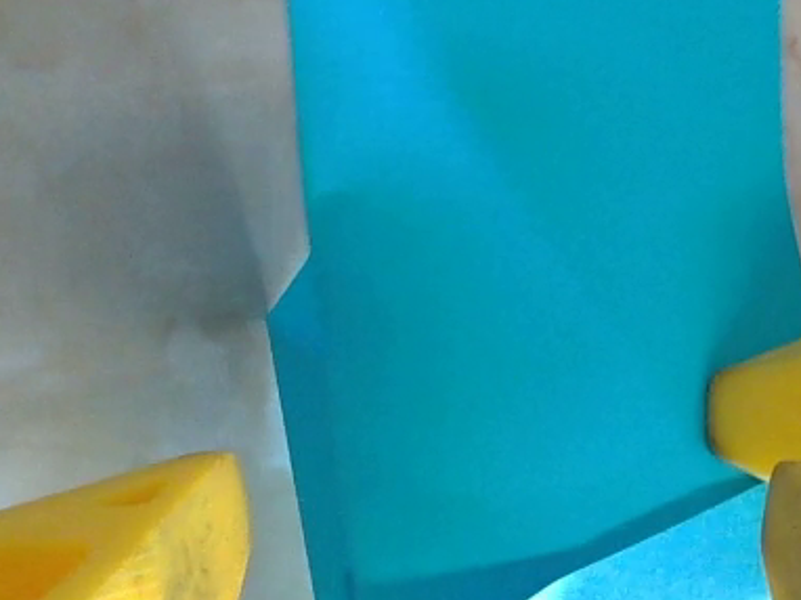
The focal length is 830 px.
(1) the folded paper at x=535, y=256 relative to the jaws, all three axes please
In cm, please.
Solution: 0.4 centimeters right / 0.9 centimeters up / 3.9 centimeters forward.
